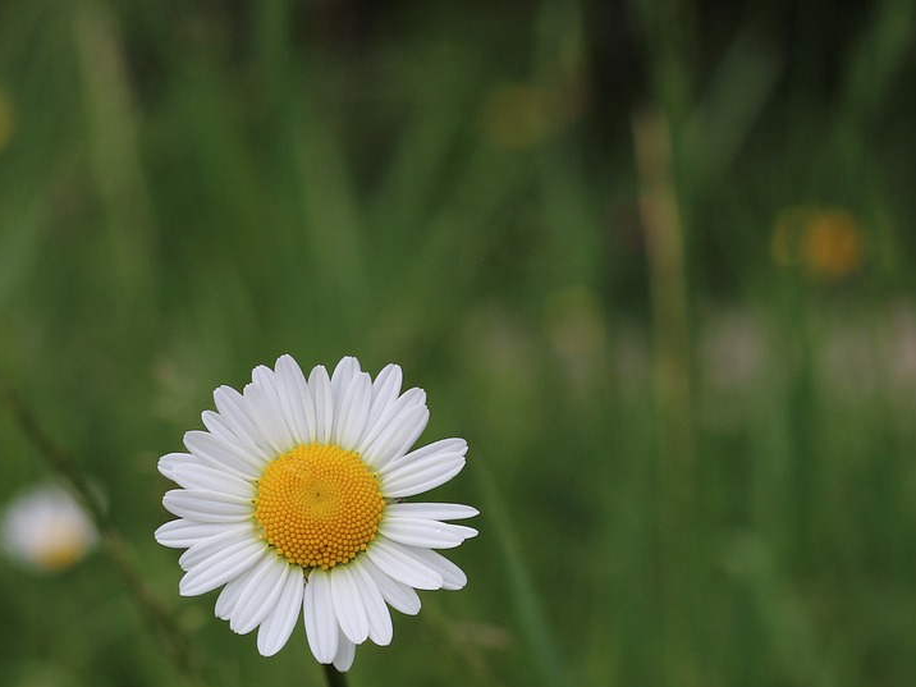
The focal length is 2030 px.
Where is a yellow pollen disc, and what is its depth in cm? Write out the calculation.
Location: (319, 505)
Edges: (255, 507), (384, 505)
Size in the image = sqrt((384 - 255)^2 + (507 - 505)^2) = 129 px
Real size: about 1.7 cm
Distance = focal length * real size / size in the image = 2030 * 1.7 / 129 = 26.8 cm
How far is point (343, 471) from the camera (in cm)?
26.7
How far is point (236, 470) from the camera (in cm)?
27.1
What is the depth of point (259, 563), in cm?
26.8
